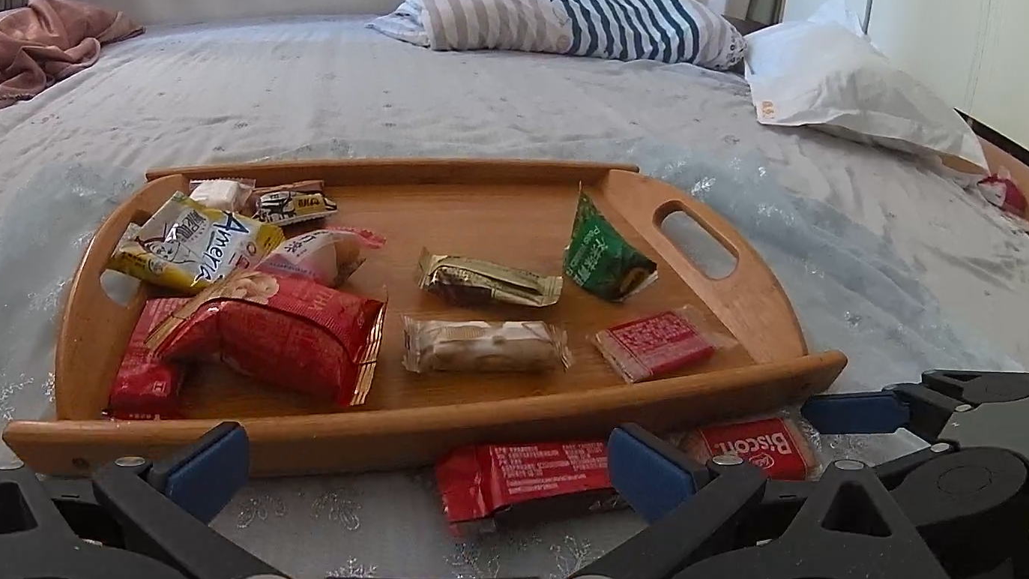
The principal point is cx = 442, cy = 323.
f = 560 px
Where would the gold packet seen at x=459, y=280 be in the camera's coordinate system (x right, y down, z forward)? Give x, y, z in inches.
(0.5, -0.2, 10.8)

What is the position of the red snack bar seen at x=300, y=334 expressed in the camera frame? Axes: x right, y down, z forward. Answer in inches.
(-1.9, 0.6, 8.0)

